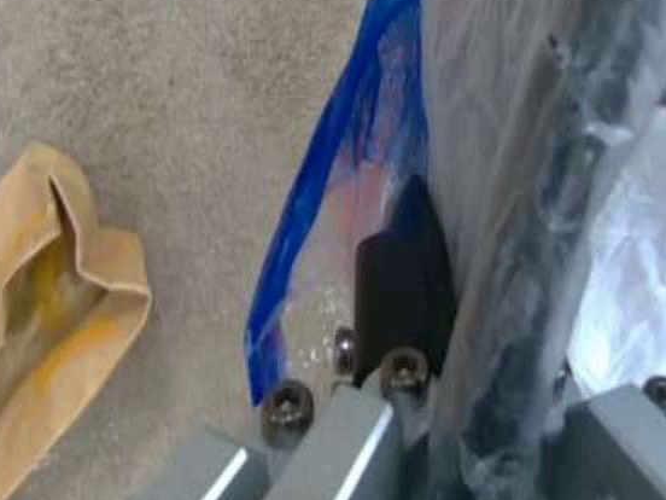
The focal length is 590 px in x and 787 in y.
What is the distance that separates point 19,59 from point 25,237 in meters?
0.098

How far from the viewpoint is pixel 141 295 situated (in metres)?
0.363

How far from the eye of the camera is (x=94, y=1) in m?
0.403

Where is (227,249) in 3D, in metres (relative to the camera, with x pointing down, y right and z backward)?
(-0.001, -0.076, -0.434)

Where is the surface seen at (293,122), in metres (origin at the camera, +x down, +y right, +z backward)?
(-0.072, -0.028, -0.440)

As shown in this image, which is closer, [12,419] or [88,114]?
[12,419]

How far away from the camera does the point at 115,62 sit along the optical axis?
409 millimetres

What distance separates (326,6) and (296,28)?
26 mm

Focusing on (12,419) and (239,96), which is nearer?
(12,419)

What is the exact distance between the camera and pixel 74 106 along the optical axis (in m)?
0.405

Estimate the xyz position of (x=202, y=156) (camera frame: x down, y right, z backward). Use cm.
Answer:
(-5.0, -9.2, -42.6)

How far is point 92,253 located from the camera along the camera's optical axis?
0.356 m

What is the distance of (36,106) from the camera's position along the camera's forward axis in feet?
1.311

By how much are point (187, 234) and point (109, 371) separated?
3.79 inches

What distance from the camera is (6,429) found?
0.366 meters

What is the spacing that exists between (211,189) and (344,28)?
0.440 ft

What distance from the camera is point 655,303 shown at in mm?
191

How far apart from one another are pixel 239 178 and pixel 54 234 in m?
0.130

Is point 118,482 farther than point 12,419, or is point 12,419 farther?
point 118,482

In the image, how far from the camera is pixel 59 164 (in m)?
0.375

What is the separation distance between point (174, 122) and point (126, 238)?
6.9 centimetres
